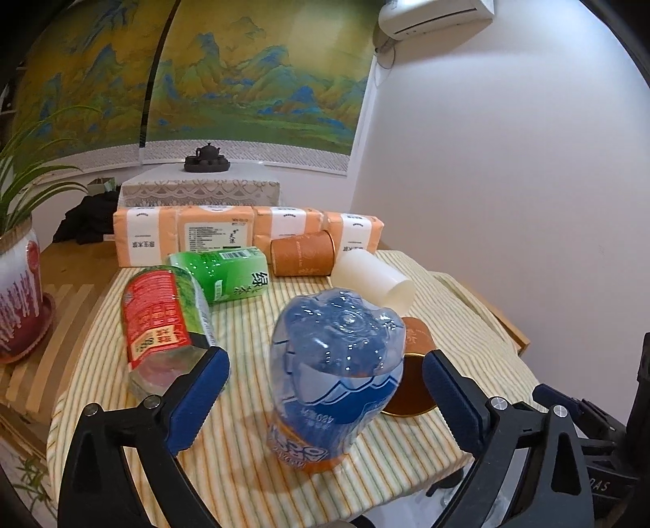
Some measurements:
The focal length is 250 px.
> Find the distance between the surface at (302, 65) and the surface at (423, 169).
Looks like 1099 mm.
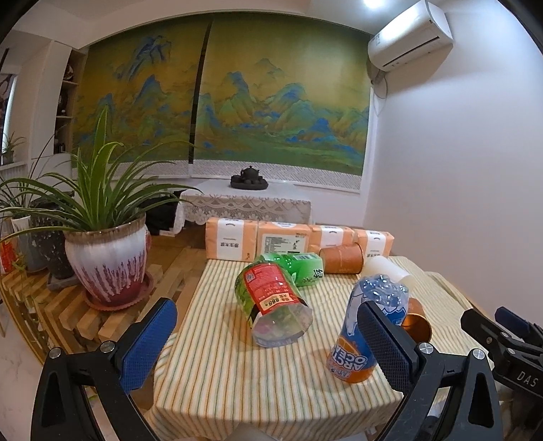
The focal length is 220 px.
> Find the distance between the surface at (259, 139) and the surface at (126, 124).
Looks like 1274 mm.
